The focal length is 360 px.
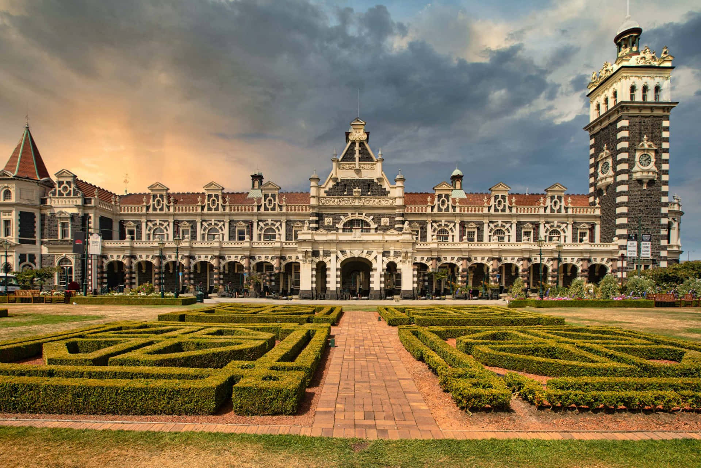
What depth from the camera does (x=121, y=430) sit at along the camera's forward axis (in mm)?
6762

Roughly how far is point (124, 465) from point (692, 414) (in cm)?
1112

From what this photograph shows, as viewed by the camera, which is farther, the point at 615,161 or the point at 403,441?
the point at 615,161

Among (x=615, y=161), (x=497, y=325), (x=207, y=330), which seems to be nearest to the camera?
(x=207, y=330)

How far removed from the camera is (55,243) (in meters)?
44.1

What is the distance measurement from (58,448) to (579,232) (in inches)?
2122

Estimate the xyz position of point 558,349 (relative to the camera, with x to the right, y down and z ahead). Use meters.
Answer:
(6.41, 3.56, 11.22)

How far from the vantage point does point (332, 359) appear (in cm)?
1204

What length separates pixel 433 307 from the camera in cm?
2372

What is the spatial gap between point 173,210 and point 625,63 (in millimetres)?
59573

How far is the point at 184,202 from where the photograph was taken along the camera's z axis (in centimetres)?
4994

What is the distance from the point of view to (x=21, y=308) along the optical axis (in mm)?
25000

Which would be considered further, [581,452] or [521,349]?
[521,349]

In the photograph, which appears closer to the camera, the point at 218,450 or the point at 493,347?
the point at 218,450

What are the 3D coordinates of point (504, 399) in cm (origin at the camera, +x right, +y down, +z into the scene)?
(320, 345, 757)

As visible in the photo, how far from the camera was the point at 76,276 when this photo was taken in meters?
43.9

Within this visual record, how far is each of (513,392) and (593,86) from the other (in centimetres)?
5438

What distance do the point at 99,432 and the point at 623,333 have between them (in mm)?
16989

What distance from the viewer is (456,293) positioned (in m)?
40.8

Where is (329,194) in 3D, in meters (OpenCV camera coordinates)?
(-2.45, -4.65, 43.28)

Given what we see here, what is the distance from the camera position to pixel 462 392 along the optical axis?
763 centimetres

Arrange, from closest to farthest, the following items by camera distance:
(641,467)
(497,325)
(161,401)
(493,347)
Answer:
1. (641,467)
2. (161,401)
3. (493,347)
4. (497,325)

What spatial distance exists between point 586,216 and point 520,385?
155ft
